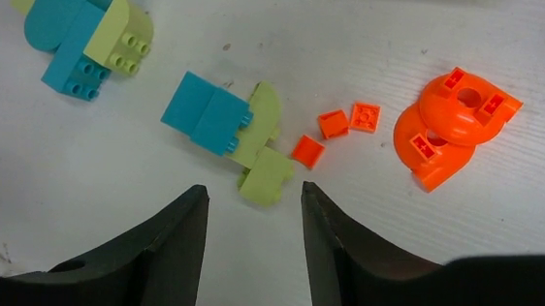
<question>From this photo, how wide is the yellow-green brick at column 120, row 42, in centimeters?</question>
<answer>3.6</answer>
<question>Find the distance between the yellow-green brick at column 120, row 42 and the camera. I need it in centimeters.</question>
<answer>25.2</answer>
